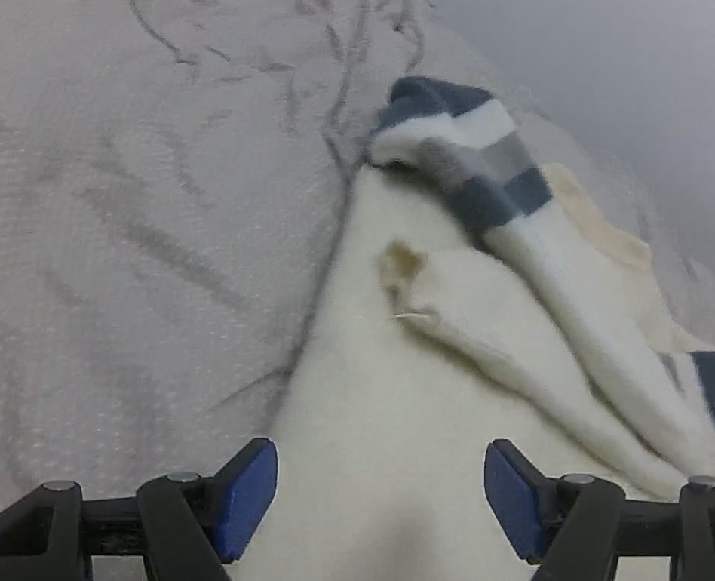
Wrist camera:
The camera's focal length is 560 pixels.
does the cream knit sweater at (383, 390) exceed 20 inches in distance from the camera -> nope
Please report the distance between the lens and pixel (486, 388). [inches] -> approximately 11.5 inches
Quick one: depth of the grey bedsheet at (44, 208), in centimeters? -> approximately 24.0 centimeters
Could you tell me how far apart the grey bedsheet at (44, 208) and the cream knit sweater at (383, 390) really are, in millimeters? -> approximately 186 millimeters
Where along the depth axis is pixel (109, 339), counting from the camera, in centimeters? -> approximately 22.5 centimeters
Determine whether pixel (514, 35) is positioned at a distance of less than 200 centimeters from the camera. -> yep
